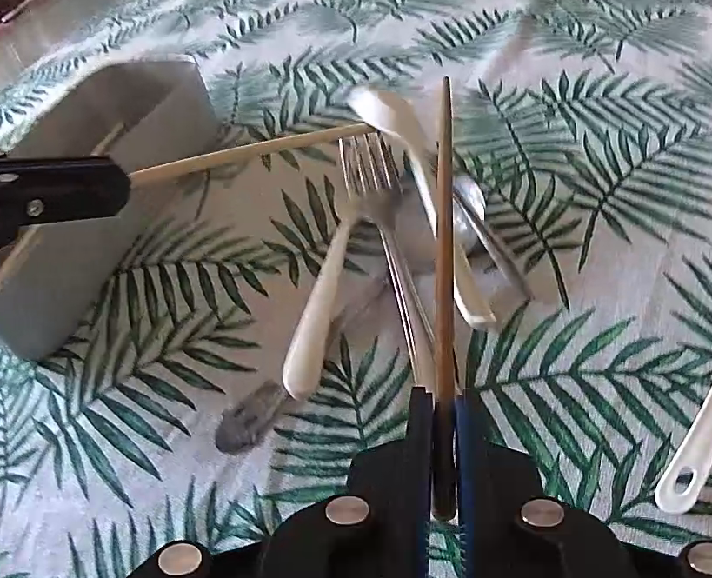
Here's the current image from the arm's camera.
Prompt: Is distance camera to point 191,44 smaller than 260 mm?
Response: No

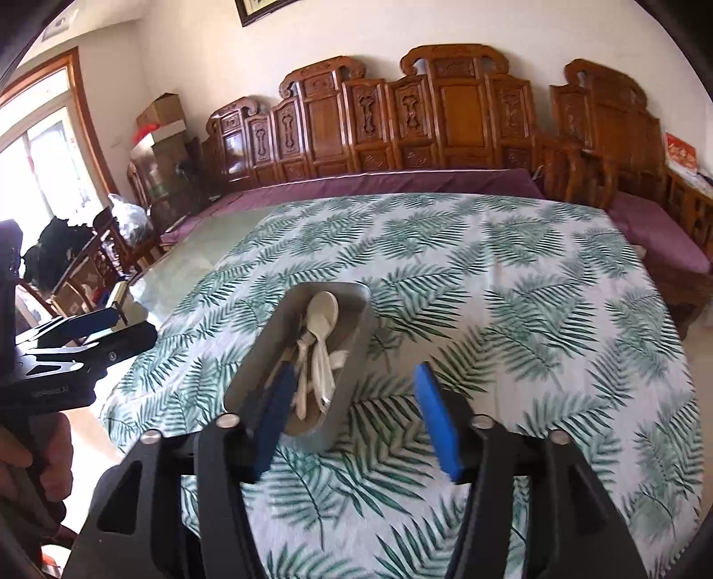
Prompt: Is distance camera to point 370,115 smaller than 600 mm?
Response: No

